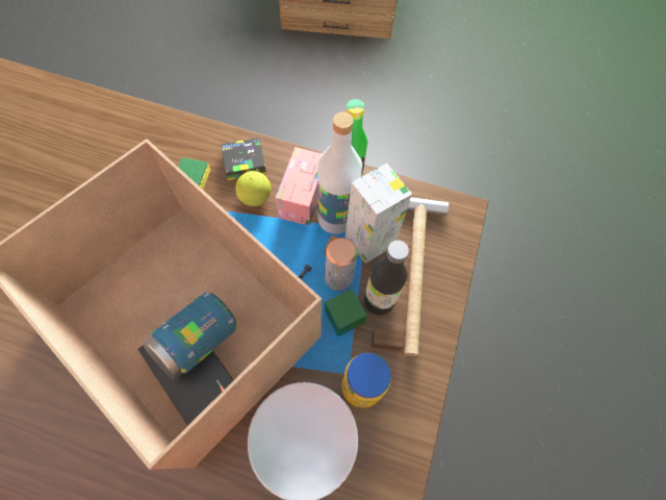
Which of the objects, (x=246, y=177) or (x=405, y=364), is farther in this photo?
(x=246, y=177)

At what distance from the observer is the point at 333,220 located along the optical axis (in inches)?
35.10

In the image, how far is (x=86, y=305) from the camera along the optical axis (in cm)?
86.2

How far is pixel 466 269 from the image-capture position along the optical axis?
91.9 cm

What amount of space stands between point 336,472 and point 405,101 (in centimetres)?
193.6

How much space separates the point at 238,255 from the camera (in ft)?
2.820

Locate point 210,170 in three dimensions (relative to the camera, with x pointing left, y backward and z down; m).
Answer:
(0.265, -0.999, -0.173)

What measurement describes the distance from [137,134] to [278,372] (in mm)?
636

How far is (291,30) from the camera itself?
2.477 meters

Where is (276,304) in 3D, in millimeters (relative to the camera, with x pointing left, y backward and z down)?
(108, -873, 104)

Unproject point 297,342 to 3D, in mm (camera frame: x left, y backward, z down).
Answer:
(56, -722, 144)

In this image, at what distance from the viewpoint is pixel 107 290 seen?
87.5 cm

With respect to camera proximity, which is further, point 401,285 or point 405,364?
point 405,364

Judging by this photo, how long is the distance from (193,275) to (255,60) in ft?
5.933

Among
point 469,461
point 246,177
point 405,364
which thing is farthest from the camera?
point 469,461

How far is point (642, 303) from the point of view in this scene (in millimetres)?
1879

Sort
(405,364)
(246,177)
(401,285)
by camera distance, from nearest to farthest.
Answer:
(401,285), (405,364), (246,177)

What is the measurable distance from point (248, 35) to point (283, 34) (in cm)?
18.8

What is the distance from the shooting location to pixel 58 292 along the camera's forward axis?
2.746ft

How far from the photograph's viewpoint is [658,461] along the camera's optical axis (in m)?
1.630

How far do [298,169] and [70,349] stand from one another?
1.639ft

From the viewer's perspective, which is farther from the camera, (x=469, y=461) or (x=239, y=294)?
(x=469, y=461)

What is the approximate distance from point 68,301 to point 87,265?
8.4 cm
